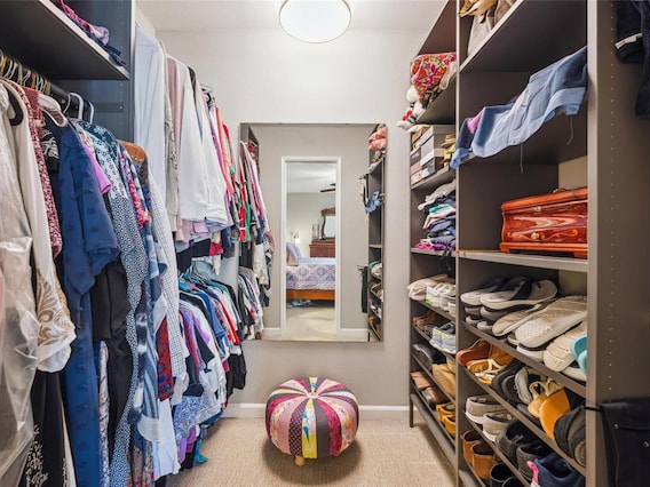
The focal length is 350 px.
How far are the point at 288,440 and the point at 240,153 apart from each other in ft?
5.15

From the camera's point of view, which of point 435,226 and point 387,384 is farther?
point 387,384

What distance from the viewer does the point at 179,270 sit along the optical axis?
1470mm

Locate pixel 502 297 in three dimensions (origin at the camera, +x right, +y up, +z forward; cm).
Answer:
(62, -19, 126)

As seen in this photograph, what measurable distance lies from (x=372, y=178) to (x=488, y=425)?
1.40m

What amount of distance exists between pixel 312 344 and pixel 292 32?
5.80ft

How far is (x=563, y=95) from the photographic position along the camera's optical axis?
0.84 meters

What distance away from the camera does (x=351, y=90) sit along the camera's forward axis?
7.07 feet

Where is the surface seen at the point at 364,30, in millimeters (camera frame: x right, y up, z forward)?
(234, 1285, 2134)

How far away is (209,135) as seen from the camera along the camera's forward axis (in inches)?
56.9

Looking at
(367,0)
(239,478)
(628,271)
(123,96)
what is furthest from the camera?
(367,0)

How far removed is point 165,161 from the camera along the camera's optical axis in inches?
45.4

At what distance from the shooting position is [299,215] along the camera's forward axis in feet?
7.03

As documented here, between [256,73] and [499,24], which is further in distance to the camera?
[256,73]

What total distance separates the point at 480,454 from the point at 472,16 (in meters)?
1.76

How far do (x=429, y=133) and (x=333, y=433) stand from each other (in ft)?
4.97

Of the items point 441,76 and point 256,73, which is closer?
point 441,76

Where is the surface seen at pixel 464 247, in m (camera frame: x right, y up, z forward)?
(0.56, -0.02, 1.46)

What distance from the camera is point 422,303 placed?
6.38 ft

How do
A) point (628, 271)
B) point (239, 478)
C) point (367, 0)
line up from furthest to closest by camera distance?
point (367, 0)
point (239, 478)
point (628, 271)

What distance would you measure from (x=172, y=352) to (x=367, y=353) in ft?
4.60

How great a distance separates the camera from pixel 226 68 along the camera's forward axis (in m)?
2.15

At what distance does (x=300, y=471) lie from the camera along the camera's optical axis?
1667 millimetres
